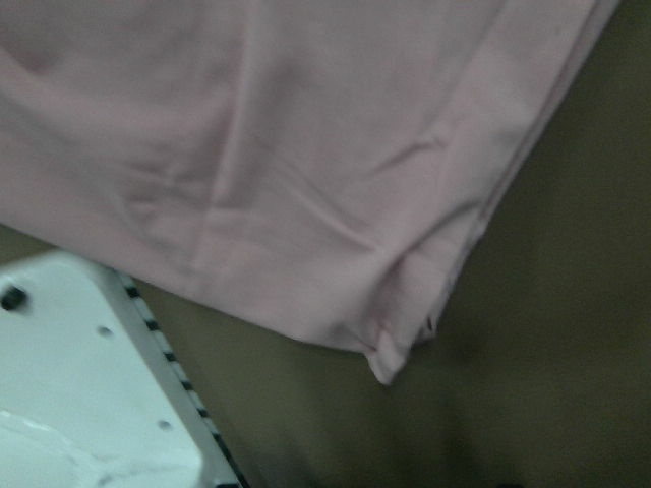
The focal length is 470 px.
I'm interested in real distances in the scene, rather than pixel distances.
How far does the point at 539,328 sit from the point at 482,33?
128 mm

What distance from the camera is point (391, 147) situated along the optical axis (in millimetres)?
183

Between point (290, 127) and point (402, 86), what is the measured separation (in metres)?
0.045

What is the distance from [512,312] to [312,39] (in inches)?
5.58

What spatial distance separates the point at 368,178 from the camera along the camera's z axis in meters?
0.189

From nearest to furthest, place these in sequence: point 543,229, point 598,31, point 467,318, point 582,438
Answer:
point 598,31
point 543,229
point 467,318
point 582,438

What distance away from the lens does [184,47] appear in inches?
6.87

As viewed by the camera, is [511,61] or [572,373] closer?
[511,61]

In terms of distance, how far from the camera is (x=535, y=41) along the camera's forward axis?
0.159m

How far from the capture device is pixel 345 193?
19.3 cm

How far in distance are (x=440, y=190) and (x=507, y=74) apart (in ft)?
0.152

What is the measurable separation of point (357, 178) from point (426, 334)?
7.9 centimetres

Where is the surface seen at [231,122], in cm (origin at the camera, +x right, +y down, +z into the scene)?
(-3.7, -4.7, 18.3)

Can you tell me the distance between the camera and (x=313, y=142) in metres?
0.185

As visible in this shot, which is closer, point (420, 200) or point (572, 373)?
point (420, 200)

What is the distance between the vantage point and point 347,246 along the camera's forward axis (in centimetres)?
20.0

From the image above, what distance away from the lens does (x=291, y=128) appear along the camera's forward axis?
184 millimetres

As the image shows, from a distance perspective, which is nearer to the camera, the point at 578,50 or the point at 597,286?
the point at 578,50

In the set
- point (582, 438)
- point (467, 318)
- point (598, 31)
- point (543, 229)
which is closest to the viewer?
point (598, 31)

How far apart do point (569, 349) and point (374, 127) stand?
134 mm

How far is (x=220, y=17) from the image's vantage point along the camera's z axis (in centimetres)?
16.8

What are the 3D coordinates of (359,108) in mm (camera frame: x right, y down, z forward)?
(12, -51, 178)

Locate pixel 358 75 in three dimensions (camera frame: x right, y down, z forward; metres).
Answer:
(0.012, -0.061, 0.172)
